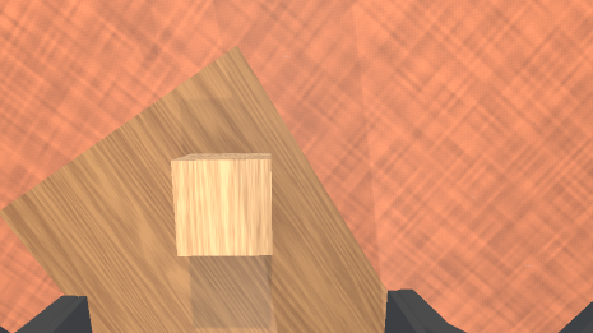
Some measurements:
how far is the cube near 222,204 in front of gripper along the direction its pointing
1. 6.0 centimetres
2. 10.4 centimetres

2. 10.4 centimetres

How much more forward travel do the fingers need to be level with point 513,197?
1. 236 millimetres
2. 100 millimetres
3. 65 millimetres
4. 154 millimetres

4. 154 millimetres

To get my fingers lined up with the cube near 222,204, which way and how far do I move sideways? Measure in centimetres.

Left: 1.5 centimetres.

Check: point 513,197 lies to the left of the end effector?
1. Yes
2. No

2. No

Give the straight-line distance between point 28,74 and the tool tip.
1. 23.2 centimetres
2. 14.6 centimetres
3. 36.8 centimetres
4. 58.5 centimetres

1. 23.2 centimetres

